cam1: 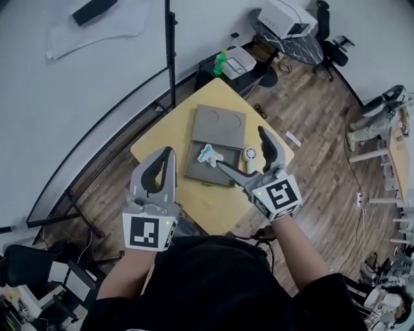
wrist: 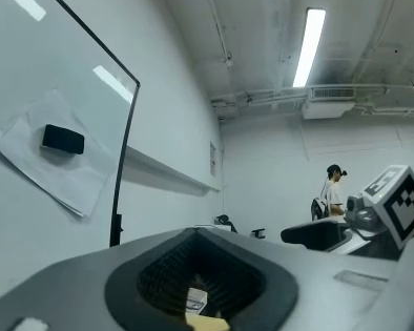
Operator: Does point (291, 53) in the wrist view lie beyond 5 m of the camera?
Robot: no
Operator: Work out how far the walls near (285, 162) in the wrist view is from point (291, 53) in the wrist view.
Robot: 2.09 m or so.
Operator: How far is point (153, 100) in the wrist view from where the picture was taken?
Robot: It's roughly 1.09 m from the lens.
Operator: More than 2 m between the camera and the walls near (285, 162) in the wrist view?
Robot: yes
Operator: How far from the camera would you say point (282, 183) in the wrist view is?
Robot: The depth is 3.07 m.
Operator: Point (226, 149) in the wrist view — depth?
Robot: I'd estimate 3.57 m.
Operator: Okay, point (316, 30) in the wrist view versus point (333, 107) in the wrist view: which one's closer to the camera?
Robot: Point (316, 30) in the wrist view is nearer.
